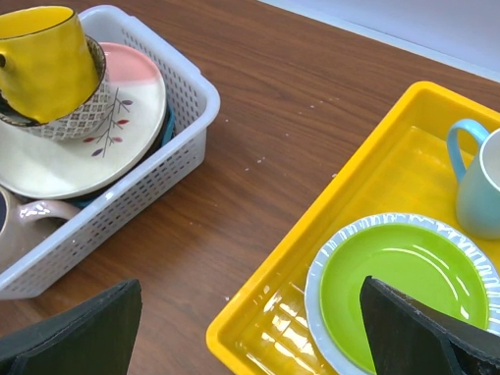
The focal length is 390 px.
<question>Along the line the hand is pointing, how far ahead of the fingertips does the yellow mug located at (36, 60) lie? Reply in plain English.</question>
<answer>Measured along the approach axis, the fingertips are short of the yellow mug located at (36, 60) by 23.0 centimetres.</answer>
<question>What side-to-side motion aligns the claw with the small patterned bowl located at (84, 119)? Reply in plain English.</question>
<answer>To be in line with the small patterned bowl, the fingertips should slide 15.6 centimetres left.</answer>
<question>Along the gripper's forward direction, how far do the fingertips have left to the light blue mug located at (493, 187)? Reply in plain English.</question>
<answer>Ignoring sideways offset, the light blue mug located at (493, 187) is ahead of the fingertips along the gripper's axis by 16.0 centimetres.</answer>
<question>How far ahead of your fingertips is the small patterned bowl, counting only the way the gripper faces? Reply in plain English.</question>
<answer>The forward distance from the fingertips along the gripper's axis to the small patterned bowl is 23.5 centimetres.</answer>
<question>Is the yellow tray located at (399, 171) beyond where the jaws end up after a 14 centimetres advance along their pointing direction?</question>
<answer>Yes.</answer>
